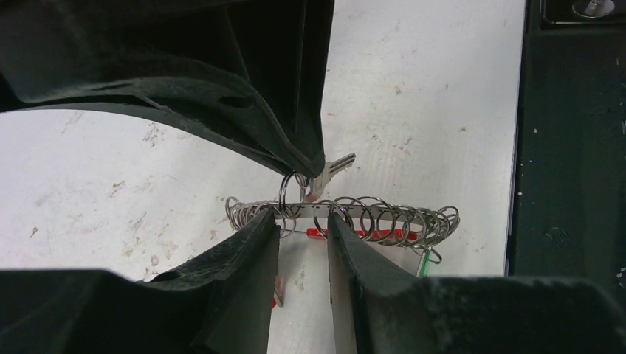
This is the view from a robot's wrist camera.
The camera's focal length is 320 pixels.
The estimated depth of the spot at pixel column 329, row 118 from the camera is 12 in.
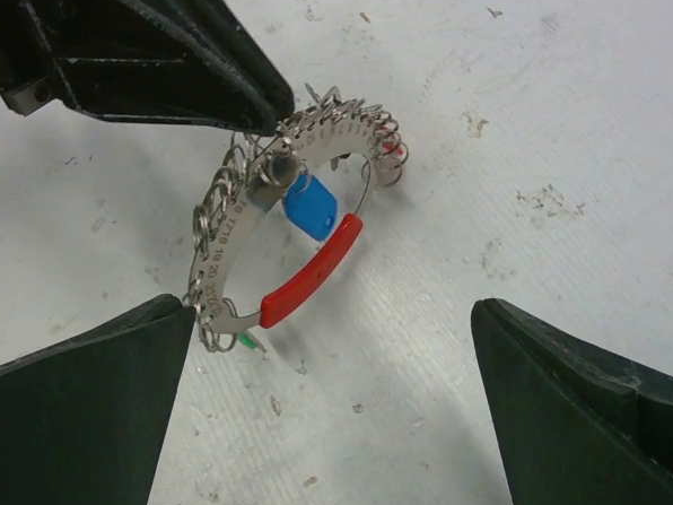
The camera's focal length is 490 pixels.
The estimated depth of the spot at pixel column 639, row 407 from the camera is 3 in.
